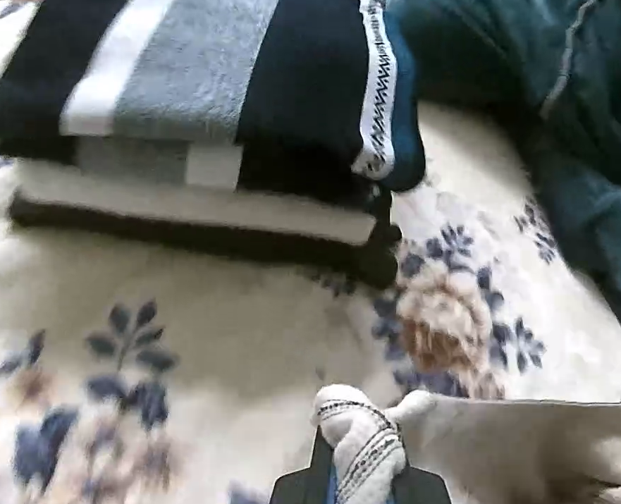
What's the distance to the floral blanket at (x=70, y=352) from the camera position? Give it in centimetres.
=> 25 cm
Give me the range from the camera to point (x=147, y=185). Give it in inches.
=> 10 in
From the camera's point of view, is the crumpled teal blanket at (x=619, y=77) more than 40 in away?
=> no
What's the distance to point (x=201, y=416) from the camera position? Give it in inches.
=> 10 in
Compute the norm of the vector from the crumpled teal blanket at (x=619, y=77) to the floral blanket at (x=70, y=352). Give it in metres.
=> 0.70 m
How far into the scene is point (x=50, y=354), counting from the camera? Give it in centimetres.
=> 24 cm
